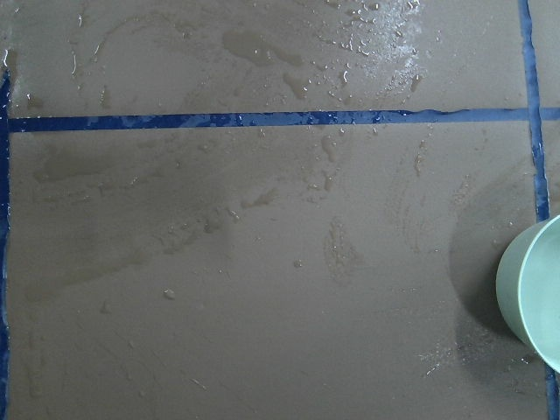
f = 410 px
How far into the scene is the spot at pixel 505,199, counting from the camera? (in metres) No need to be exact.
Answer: Estimated at 0.31 metres.
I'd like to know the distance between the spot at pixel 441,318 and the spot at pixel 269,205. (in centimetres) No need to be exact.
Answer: Roughly 15 centimetres.
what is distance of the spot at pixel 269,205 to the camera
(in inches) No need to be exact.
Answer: The depth is 12 inches.
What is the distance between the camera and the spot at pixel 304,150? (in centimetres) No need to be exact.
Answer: Maybe 30 centimetres.
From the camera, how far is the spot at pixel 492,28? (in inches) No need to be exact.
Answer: The depth is 12 inches.
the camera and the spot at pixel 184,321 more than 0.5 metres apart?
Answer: no
